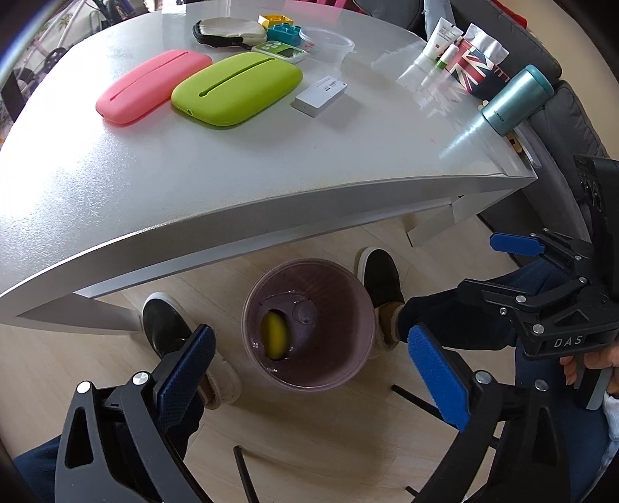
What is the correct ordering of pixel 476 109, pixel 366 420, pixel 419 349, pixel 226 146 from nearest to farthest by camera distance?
pixel 419 349, pixel 226 146, pixel 476 109, pixel 366 420

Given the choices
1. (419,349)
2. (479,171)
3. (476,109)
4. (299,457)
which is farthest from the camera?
(299,457)

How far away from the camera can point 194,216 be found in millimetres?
107

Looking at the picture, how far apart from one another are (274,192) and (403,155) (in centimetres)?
10.8

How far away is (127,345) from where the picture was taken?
16.54 inches

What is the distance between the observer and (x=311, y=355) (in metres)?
0.49

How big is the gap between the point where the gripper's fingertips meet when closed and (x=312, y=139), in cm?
11.5

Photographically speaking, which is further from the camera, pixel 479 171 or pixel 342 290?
pixel 342 290

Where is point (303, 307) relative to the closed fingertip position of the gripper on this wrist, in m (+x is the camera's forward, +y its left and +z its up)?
(0.399, 0.020, -0.066)

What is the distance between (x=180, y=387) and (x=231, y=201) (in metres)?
0.09

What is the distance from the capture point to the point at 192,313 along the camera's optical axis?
0.49 m

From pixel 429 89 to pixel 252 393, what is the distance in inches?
26.05

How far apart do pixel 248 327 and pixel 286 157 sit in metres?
0.27

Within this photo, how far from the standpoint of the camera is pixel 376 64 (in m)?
0.21

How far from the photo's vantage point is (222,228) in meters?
0.13

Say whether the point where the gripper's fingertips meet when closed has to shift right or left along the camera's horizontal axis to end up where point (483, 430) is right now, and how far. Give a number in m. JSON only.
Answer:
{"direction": "right", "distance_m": 0.047}

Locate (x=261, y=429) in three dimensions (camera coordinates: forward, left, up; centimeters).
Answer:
(45.4, 12.0, -39.5)

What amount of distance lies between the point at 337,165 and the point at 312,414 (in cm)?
56.0

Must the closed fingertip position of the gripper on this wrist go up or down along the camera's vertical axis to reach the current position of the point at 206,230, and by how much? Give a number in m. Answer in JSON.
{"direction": "up", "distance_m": 0.052}

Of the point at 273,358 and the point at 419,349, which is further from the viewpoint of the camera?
the point at 273,358

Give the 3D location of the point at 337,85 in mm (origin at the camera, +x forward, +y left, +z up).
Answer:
(154, -20, 144)

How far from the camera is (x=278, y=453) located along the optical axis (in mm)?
443

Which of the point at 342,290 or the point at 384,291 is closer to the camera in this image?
the point at 342,290

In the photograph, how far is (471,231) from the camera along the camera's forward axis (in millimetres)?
835

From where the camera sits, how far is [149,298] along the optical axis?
17.52 inches

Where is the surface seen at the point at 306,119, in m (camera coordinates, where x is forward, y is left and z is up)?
(0.144, 0.004, 0.099)

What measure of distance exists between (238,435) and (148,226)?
0.55m
